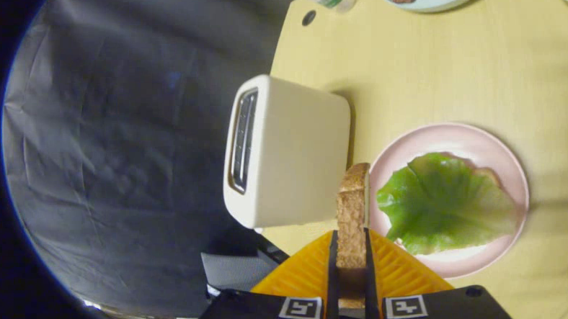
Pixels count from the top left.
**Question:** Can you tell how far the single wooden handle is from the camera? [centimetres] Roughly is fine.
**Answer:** Not found

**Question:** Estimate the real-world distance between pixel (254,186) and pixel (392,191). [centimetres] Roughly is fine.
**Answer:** 17 centimetres

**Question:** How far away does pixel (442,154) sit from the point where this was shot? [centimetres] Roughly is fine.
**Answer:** 22 centimetres

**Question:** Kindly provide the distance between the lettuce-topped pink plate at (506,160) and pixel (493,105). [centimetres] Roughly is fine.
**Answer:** 8 centimetres

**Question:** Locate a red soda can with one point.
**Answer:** Not visible

